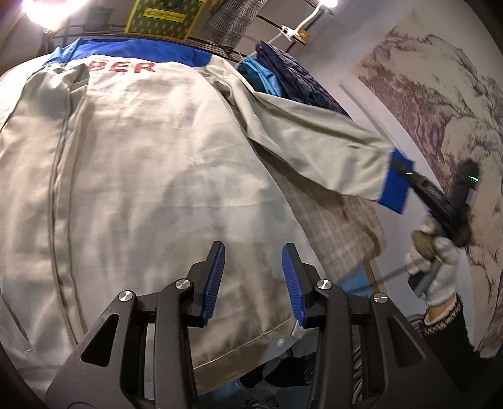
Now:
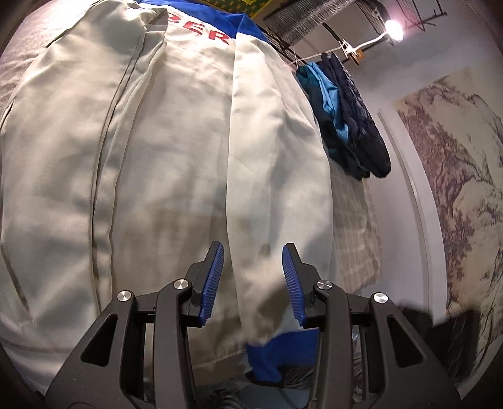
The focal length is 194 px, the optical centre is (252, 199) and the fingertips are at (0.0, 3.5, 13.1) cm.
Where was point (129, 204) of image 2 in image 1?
[80, 244]
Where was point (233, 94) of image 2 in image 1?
[161, 118]
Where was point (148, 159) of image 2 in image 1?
[89, 204]
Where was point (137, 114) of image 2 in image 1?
[75, 167]
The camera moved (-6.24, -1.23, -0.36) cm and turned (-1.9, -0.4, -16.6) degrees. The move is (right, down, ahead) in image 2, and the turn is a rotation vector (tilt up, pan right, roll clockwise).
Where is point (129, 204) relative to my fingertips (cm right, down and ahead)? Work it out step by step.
In image 1: (80, 244)
Lens distortion: too large to triangulate
Estimated depth ≈ 11.7 cm
Right of the camera ≈ -8.6 cm
Down from the camera ≈ 0.3 cm
From the fingertips = (right, down, depth) − fingertips = (-8.6, 0.3, 11.7) − (0.0, 3.5, 13.1) = (-8.6, -3.2, -1.4) cm
Between the fingers? no
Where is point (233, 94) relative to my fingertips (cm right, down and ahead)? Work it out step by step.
In image 1: (161, 118)
Lens distortion: too large to triangulate
Estimated depth ≈ 21.6 cm
Right of the camera ≈ -2.3 cm
Down from the camera ≈ -13.0 cm
From the fingertips = (right, down, depth) − fingertips = (-2.3, -13.0, 21.6) − (0.0, 3.5, 13.1) = (-2.3, -16.5, 8.5) cm
Between the fingers? no
